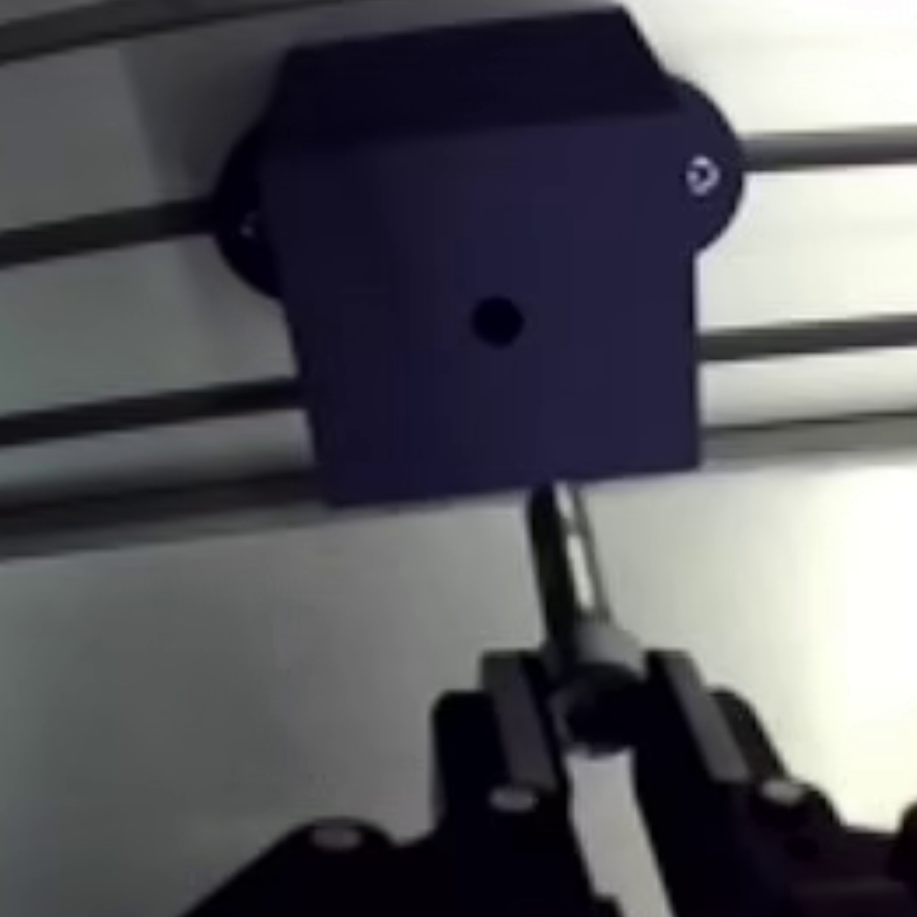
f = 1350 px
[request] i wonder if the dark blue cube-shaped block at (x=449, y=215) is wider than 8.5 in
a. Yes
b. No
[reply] b
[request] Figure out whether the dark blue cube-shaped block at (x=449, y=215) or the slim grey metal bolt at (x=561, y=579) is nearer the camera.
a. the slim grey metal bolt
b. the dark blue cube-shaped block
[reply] a
